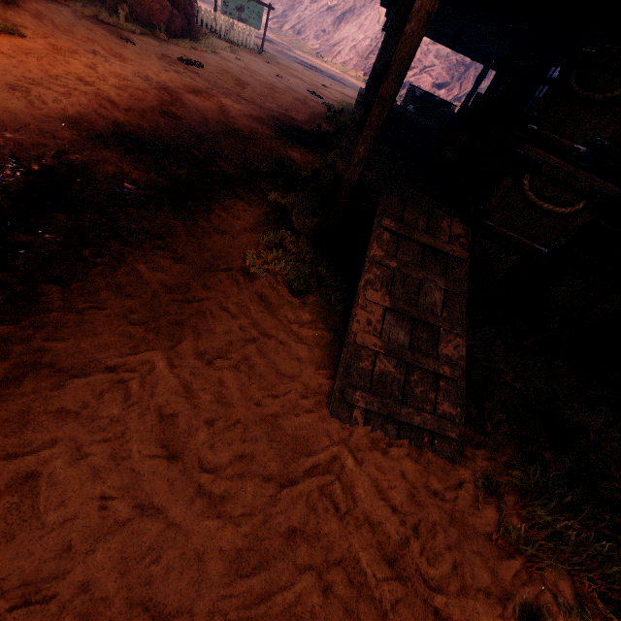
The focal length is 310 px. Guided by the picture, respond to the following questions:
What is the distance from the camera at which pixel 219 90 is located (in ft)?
27.7

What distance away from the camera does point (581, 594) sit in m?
1.94

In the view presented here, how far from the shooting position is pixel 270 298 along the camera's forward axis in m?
2.97

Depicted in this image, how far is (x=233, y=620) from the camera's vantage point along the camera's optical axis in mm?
1345

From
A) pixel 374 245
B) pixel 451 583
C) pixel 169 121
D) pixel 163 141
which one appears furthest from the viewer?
pixel 169 121

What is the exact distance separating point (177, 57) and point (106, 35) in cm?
185

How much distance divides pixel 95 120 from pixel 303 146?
420 centimetres

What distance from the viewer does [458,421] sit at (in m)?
2.48

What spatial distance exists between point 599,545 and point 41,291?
4.16 meters

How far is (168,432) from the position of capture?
182 cm

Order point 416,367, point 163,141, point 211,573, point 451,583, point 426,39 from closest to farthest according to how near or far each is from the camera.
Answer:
1. point 211,573
2. point 451,583
3. point 416,367
4. point 163,141
5. point 426,39

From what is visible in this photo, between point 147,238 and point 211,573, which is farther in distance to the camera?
point 147,238

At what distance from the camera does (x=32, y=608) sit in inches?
46.4

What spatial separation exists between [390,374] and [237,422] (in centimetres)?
124

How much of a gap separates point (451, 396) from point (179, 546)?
2127 millimetres

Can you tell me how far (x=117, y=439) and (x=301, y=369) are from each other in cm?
127

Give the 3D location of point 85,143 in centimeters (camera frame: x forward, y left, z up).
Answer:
(393, 284, 212)

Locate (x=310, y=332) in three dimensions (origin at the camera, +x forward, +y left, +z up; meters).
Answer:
(2.79, 0.00, -0.20)

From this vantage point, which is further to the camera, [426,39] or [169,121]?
[426,39]

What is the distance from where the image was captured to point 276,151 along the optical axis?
6250 millimetres

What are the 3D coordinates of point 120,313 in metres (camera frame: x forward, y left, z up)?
(2.27, 1.39, -0.02)

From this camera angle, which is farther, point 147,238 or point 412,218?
point 412,218

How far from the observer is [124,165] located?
12.5ft
